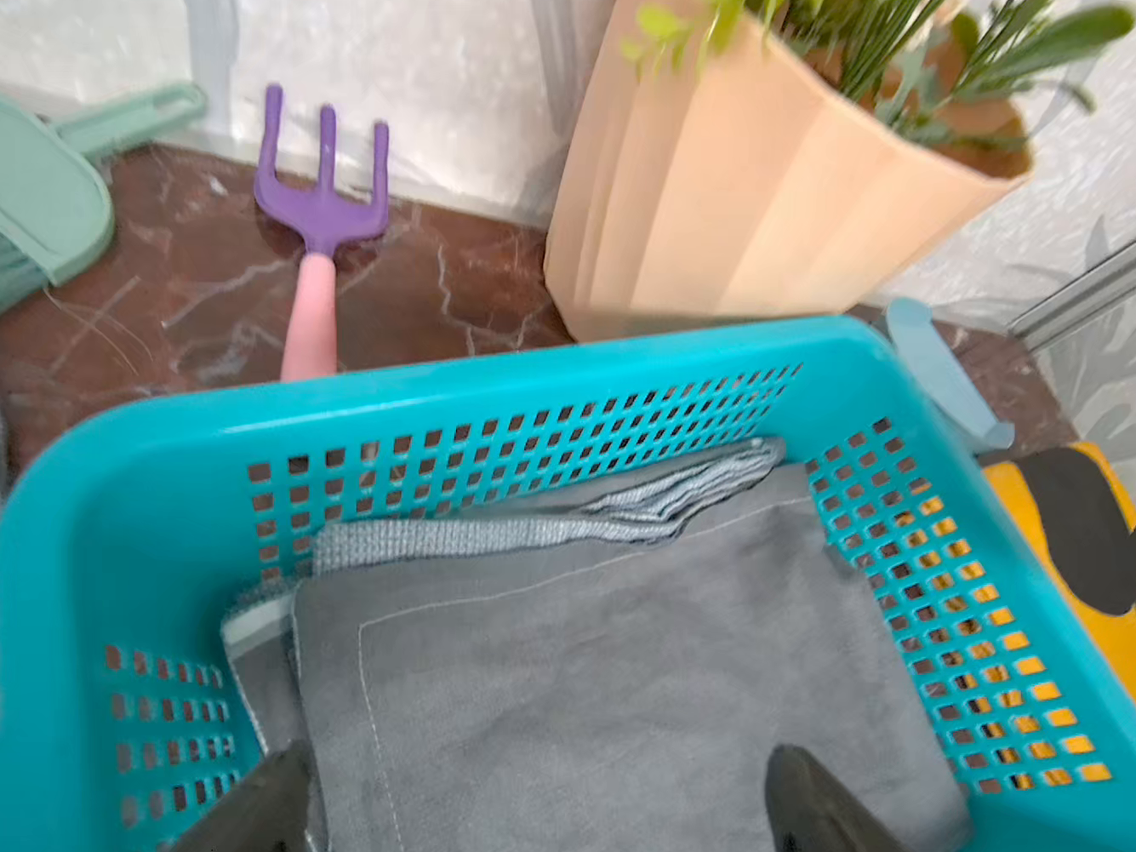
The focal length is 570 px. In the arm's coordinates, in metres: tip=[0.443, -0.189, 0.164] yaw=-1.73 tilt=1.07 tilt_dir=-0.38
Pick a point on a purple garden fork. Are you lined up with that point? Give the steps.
Purple garden fork: pixel (330, 220)
Where the gripper would land if lowered straight down: (399, 805)
Error right in the picture ~ -0.068 m
Error up in the picture ~ 0.261 m
Picture right, in the arm's axes = (cos(yaw), sin(yaw)) = (cos(-1.73), sin(-1.73)) = (-0.159, -0.987)
Picture up, in the arm's axes = (-sin(yaw), cos(yaw)) = (0.987, -0.159)
Move = error right * picture right + error up * picture up = -0.068 * (-0.159, -0.987) + 0.261 * (0.987, -0.159) = (0.268, 0.026) m
Goal = tip + move = (0.443, -0.189) + (0.268, 0.026) = (0.711, -0.163) m
Distance to move = sqrt(0.268**2 + 0.026**2) = 0.269 m
Lined up (within 0.02 m)? 0.269 >= 0.02, so no
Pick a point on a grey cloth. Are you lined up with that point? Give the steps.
Grey cloth: pixel (551, 703)
Where the gripper would land if lowered straight down: (399, 805)
Error right in the picture ~ 0.057 m
Error up in the picture ~ 0.034 m
Picture right, in the arm's axes = (cos(yaw), sin(yaw)) = (cos(-1.73), sin(-1.73)) = (-0.159, -0.987)
Picture up, in the arm's axes = (-sin(yaw), cos(yaw)) = (0.987, -0.159)
Move = error right * picture right + error up * picture up = 0.057 * (-0.159, -0.987) + 0.034 * (0.987, -0.159) = (0.024, -0.062) m
Goal = tip + move = (0.443, -0.189) + (0.024, -0.062) = (0.467, -0.251) m
Distance to move = sqrt(0.024**2 + (-0.062)**2) = 0.066 m
Lined up (within 0.02 m)? 0.066 >= 0.02, so no
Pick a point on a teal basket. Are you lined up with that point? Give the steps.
Teal basket: pixel (183, 497)
Where the gripper would land if lowered straight down: (399, 805)
Error right in the picture ~ -0.077 m
Error up in the picture ~ 0.064 m
Picture right, in the arm's axes = (cos(yaw), sin(yaw)) = (cos(-1.73), sin(-1.73)) = (-0.159, -0.987)
Picture up, in the arm's axes = (-sin(yaw), cos(yaw)) = (0.987, -0.159)
Move = error right * picture right + error up * picture up = -0.077 * (-0.159, -0.987) + 0.064 * (0.987, -0.159) = (0.075, 0.066) m
Goal = tip + move = (0.443, -0.189) + (0.075, 0.066) = (0.518, -0.123) m
Distance to move = sqrt(0.075**2 + 0.066**2) = 0.100 m
Lined up (within 0.02 m)? 0.100 >= 0.02, so no
